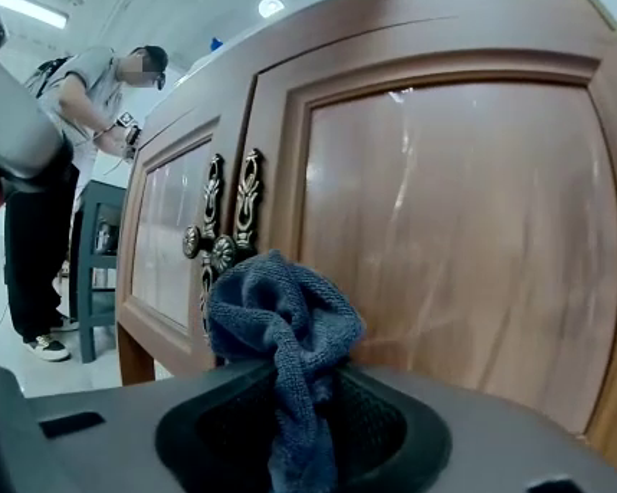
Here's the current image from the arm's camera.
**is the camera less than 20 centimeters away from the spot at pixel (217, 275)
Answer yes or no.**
Yes.

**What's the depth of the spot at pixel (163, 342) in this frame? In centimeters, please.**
18 centimeters.

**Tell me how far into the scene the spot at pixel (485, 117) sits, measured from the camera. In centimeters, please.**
8 centimeters.

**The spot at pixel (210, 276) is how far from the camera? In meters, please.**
0.14 meters.

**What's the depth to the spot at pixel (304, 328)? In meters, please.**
0.09 meters.

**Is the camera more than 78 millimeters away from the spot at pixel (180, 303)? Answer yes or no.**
Yes.

